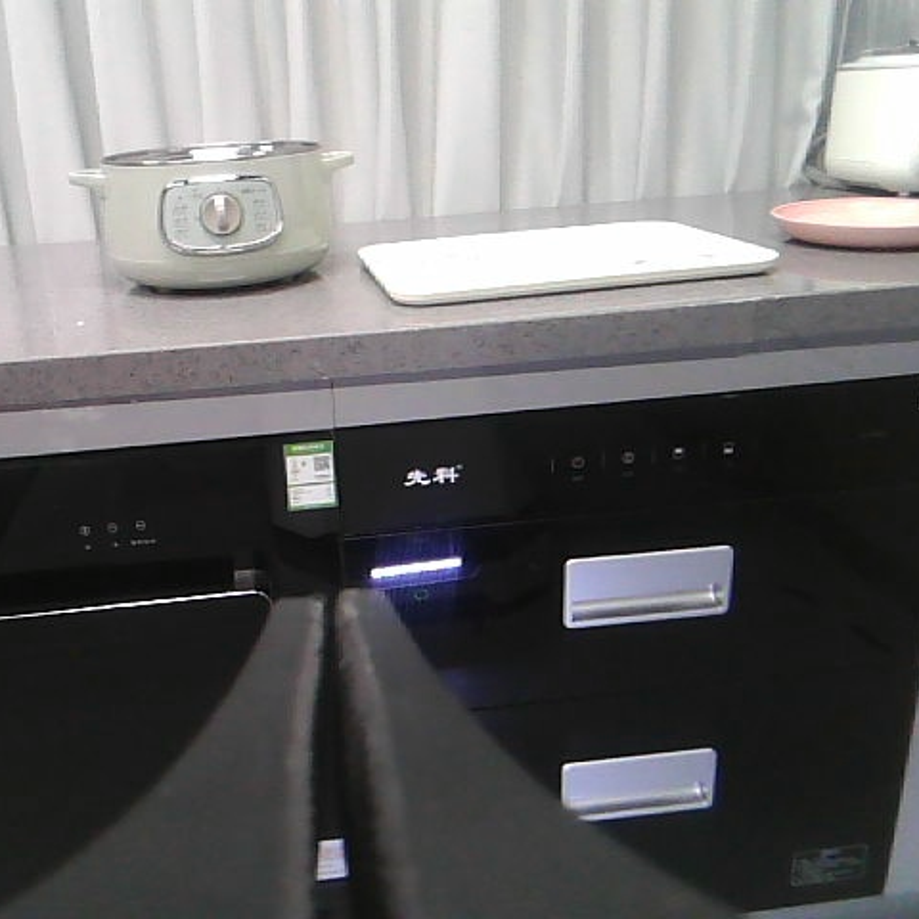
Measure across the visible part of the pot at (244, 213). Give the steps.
Physical size ≈ 23.4 cm
Opposite edges: (104, 225), (329, 206)
Size in pixels = √((329 - 104)² + (225 - 206)²) = 226 px
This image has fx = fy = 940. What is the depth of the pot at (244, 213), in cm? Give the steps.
Depth = focal length · physical size / size in pixels = 940 · 23.4 / 226 = 97.3 cm
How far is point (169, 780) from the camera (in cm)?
7.7
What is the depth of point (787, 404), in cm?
86.0
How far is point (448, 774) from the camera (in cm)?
7.6
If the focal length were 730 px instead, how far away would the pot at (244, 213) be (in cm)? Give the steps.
Depth = focal length · physical size / size in pixels = 730 · 23.4 / 226 = 75.6 cm
